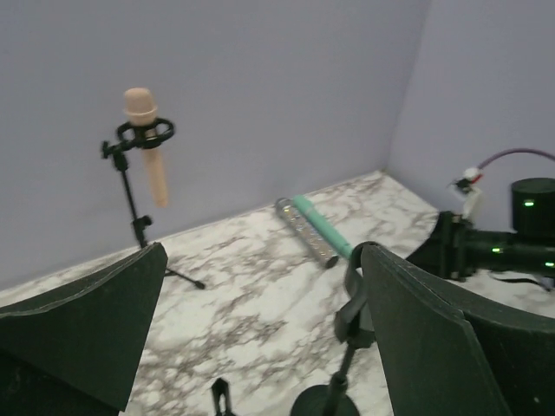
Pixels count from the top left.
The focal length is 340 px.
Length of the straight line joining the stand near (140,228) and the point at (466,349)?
~62.4 centimeters
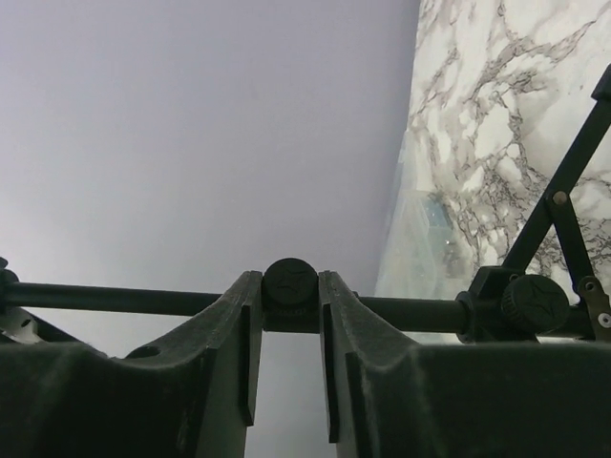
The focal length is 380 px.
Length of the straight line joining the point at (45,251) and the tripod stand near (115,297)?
~61.4 centimeters
